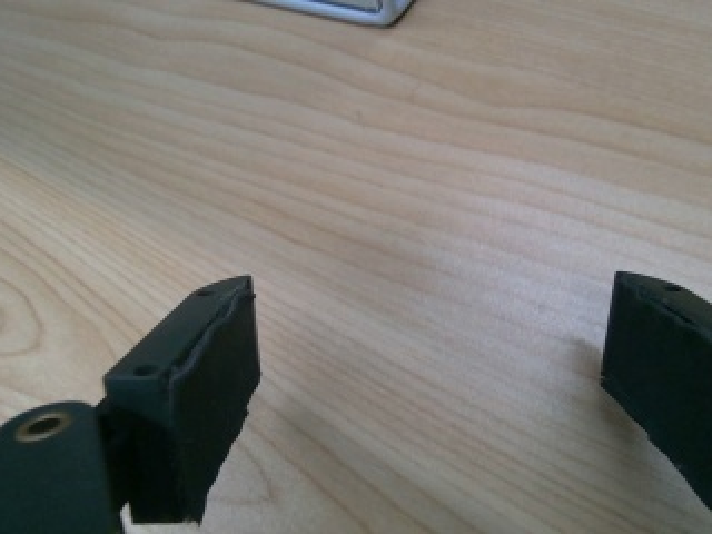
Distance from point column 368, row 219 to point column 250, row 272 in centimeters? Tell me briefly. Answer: It comes to 3.5 cm.
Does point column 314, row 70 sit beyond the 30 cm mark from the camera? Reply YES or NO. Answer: NO
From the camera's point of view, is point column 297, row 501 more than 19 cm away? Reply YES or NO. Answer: NO
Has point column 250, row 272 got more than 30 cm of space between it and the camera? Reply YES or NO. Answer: NO
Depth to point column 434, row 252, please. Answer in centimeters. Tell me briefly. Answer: That's 12.6 cm.
